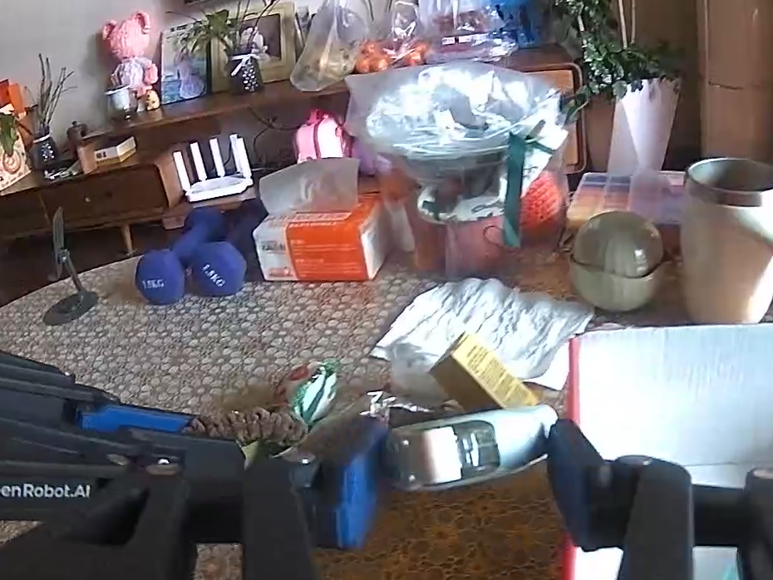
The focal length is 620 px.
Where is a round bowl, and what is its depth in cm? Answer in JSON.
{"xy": [610, 292], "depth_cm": 52.9}
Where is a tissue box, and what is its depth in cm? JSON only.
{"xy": [310, 248], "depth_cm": 64.4}
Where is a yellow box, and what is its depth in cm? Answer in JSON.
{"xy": [472, 375], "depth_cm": 41.0}
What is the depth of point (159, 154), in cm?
188.3
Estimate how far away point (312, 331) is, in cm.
58.8
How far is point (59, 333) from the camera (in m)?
0.638
